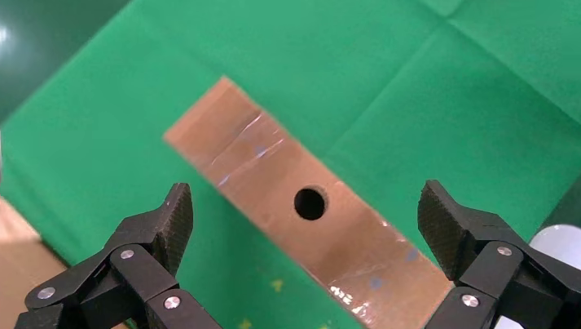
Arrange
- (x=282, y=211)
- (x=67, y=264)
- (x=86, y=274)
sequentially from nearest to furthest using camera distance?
(x=86, y=274)
(x=282, y=211)
(x=67, y=264)

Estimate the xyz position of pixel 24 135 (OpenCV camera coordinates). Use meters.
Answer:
(-0.322, -0.036, 0.420)

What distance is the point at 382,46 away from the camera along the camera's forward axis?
478mm

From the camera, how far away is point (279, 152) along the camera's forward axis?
20.4 centimetres

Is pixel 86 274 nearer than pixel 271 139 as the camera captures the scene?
Yes

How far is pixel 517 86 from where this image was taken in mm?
489

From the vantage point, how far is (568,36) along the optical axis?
0.497 m

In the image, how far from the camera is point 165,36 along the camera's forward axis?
17.84 inches

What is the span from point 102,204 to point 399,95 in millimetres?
400

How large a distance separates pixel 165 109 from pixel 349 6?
279 mm

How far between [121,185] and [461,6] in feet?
1.656

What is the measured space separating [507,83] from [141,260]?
532 millimetres

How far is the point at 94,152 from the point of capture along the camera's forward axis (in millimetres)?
426

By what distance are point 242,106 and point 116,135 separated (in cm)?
28.9

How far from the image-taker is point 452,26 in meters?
0.488

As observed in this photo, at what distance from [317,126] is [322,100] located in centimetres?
3.6

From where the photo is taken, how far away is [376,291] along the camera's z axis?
7.50 inches

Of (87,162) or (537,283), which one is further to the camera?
(87,162)

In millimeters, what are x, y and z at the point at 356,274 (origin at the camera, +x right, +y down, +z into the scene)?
(36, 60, 192)

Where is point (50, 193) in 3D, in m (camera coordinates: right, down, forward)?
(-0.287, 0.035, 0.415)

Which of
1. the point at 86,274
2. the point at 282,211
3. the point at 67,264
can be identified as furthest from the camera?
the point at 67,264

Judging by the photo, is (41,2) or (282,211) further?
(41,2)

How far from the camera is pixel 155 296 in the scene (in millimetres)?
87
